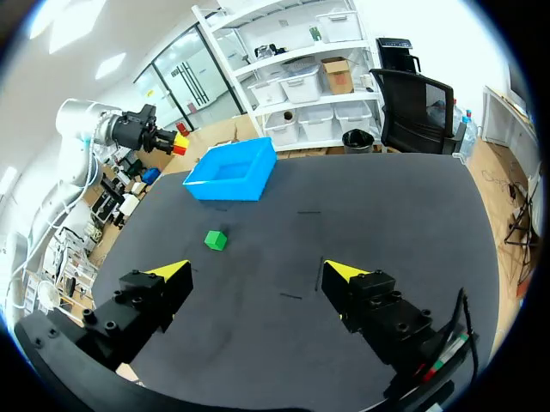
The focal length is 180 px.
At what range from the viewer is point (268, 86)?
1265 mm

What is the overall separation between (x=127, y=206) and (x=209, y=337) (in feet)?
8.32

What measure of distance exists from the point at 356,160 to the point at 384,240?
215 millimetres

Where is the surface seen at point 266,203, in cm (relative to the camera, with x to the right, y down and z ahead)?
(0.5, 0.8, 40.2)

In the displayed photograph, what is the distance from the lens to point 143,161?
2819 millimetres

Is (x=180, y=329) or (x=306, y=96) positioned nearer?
(x=180, y=329)

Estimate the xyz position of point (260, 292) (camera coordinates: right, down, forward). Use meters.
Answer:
(-0.006, 0.149, 0.268)

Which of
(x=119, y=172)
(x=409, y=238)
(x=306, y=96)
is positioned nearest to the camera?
(x=409, y=238)

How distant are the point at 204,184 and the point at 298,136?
136.2cm

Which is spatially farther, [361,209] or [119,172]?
[119,172]

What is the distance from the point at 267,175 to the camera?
455 millimetres

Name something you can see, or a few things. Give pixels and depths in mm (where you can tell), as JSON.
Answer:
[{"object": "blue box", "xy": [233, 176]}, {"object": "green cube", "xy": [216, 241], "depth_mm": 344}]

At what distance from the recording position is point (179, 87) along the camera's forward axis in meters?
3.13

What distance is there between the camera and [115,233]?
2.18m

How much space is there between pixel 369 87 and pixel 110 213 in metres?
3.88

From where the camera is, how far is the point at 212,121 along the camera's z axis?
145.02 inches

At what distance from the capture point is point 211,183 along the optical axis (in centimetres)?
41.7

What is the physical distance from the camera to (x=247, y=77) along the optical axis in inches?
105.40
